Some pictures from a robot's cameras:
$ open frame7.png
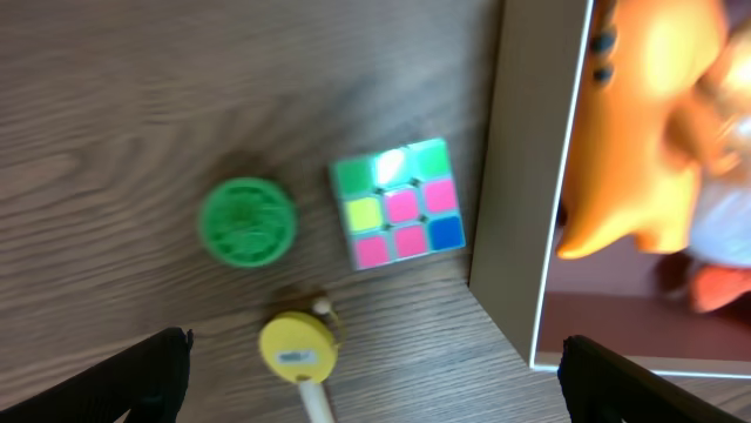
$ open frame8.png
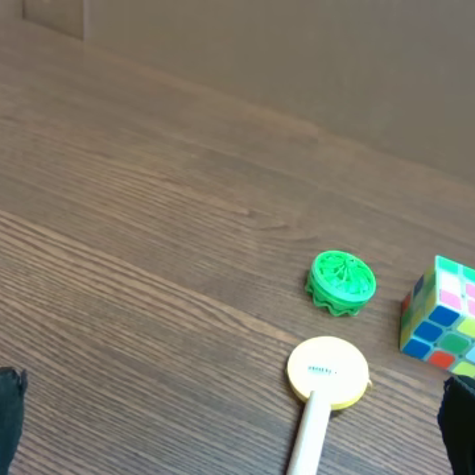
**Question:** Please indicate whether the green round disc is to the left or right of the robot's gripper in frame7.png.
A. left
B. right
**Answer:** A

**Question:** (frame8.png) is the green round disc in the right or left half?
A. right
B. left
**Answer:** A

